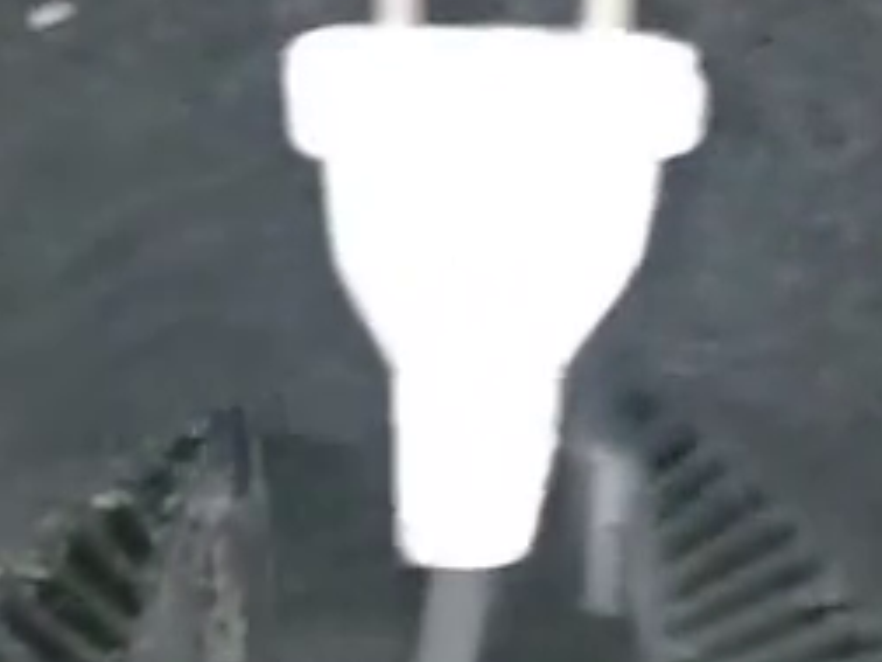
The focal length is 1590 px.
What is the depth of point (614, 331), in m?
0.113
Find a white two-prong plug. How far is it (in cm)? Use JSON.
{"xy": [491, 159], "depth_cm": 9.9}
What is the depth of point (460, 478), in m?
0.108
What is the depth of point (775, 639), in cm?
9.8
